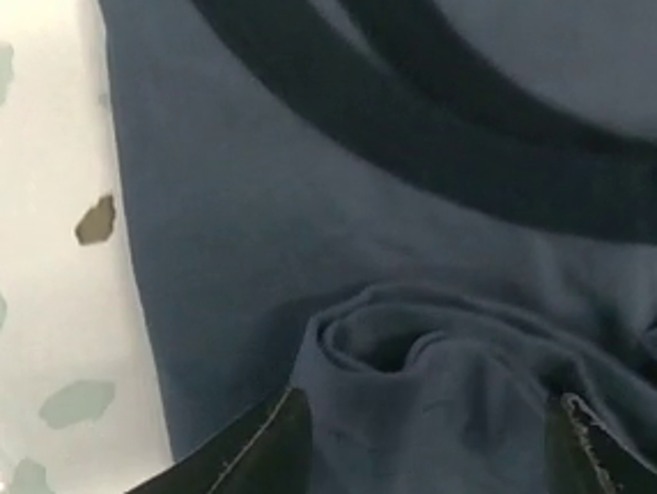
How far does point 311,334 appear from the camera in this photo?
172 mm

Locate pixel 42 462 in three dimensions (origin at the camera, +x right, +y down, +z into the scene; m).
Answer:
(-0.055, 0.042, 0.184)

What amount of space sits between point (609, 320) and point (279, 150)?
0.078 metres

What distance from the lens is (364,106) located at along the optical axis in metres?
0.181

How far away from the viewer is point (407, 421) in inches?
6.94

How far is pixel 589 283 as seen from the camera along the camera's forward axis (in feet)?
0.609

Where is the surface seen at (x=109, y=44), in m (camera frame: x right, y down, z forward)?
(-0.040, -0.037, 0.175)

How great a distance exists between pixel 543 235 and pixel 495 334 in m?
0.024

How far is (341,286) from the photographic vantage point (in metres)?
0.184

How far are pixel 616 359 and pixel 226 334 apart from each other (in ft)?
0.266

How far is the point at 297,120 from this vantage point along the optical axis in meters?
0.181

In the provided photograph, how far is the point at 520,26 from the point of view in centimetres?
18.9

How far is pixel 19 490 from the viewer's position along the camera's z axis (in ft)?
0.603

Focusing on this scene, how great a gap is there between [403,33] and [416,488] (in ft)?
0.299

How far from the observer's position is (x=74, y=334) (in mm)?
182

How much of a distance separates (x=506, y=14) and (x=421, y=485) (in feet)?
0.328

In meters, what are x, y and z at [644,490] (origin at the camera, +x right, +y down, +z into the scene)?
(0.034, 0.027, 0.093)
